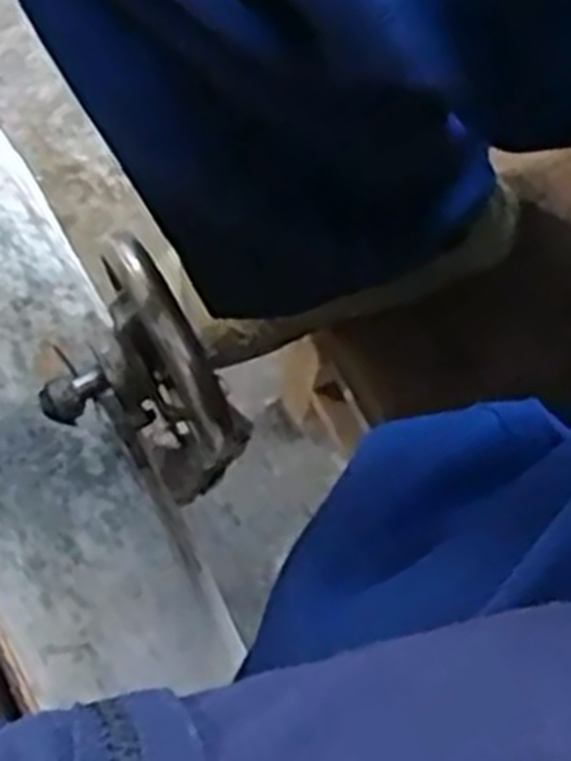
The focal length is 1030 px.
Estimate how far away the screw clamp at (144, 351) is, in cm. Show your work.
Edges: (56, 347), (231, 464)
True size ≈ 9.1 cm
Apparent size = √((231 − 56)² + (464 − 347)²) = 211 px
Depth = focal length × true size ÷ apparent size = 1030 × 9.1 ÷ 211 = 44.4 cm
